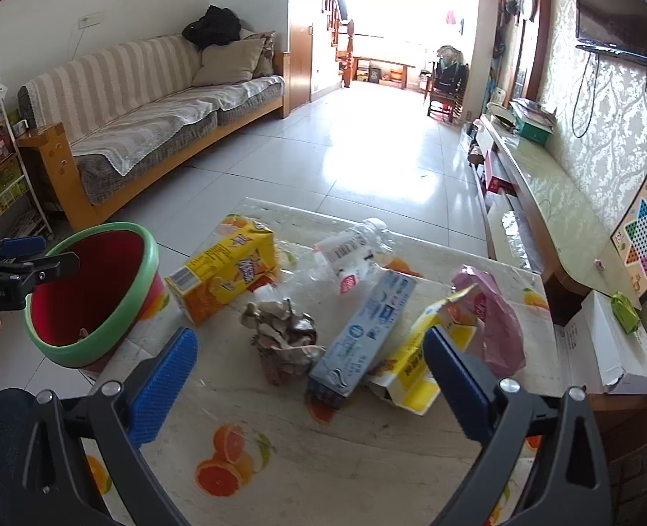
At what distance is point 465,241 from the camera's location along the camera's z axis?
1127 mm

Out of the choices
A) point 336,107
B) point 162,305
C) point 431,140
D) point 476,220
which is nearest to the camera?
point 162,305

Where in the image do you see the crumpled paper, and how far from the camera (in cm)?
(284, 332), 23.1 cm

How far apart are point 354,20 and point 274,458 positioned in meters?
4.74

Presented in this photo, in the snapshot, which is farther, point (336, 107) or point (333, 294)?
point (336, 107)

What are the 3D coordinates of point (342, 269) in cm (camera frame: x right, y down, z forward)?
(2.1, 0.7, 30.0)

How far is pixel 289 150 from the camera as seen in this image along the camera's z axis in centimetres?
162.8

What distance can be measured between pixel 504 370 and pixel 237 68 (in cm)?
209.6

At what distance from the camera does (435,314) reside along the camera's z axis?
26.6 cm

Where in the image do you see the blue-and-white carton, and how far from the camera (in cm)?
[367,328], 24.4 cm

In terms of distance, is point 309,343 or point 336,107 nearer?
point 309,343

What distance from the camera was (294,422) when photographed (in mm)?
222

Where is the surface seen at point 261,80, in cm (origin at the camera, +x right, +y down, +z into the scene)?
(-42.5, -128.9, 162.1)

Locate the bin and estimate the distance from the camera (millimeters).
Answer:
(96, 301), 379 millimeters

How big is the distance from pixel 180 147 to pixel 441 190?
54.59 inches

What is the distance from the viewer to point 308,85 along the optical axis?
234.5cm

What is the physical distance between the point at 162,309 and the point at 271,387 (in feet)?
0.53

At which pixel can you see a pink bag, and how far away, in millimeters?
[493, 323], 268 millimeters

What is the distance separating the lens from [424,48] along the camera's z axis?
10.211 feet

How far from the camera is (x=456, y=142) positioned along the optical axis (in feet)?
6.75

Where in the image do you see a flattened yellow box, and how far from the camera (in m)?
(417, 369), 0.235 m

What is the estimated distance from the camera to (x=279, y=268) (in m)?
0.35
